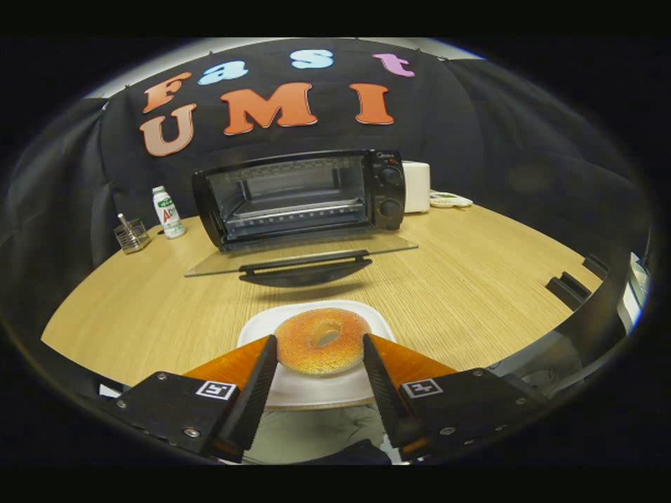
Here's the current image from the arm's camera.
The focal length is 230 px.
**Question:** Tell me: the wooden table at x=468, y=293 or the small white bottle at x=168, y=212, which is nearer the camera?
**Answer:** The wooden table.

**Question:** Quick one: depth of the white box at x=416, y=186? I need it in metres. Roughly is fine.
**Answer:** ~0.48 metres.

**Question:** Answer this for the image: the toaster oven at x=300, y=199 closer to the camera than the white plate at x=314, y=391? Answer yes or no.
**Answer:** No.

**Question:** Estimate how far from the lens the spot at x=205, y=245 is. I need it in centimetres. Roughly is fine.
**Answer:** ~48 centimetres.

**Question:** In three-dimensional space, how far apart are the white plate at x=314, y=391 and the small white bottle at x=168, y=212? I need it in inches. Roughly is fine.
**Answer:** ~26 inches.

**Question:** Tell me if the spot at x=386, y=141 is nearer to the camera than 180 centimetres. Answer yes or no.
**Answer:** Yes.

